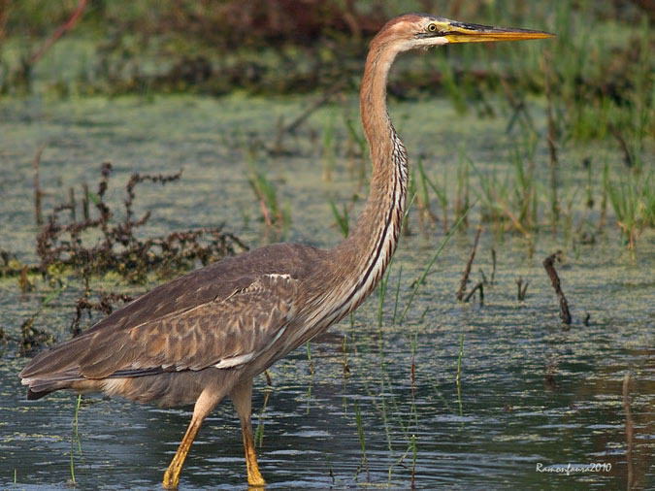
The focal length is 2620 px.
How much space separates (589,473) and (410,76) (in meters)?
15.1

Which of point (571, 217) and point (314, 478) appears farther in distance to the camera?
point (571, 217)

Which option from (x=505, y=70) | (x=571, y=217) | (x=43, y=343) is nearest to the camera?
(x=43, y=343)

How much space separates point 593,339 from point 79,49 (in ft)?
53.8

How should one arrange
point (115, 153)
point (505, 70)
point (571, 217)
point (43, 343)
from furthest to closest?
point (505, 70), point (115, 153), point (571, 217), point (43, 343)

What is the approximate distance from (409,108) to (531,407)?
488 inches

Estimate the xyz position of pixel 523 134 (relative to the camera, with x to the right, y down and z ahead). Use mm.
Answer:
(1295, -734, 17312)

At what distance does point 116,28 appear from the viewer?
29422 mm

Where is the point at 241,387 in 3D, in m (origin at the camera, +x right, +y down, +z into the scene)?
(-0.34, 0.56, 10.24)

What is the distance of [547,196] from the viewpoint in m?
16.2

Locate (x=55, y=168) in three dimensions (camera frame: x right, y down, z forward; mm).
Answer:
(-2061, -585, 19875)

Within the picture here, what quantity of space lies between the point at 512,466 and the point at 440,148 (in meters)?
11.0

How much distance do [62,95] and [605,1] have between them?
335 inches

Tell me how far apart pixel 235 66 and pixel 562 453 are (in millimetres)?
15980

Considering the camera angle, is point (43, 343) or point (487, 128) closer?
point (43, 343)

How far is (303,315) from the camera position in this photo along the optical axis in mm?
10125

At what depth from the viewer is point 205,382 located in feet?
33.0

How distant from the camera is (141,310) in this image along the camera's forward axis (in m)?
10.3

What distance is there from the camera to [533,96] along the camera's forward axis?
923 inches

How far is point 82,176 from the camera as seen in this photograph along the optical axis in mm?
19391

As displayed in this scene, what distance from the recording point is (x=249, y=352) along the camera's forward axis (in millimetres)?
9867

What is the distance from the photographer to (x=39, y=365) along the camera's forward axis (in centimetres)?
1000

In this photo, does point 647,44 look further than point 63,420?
Yes
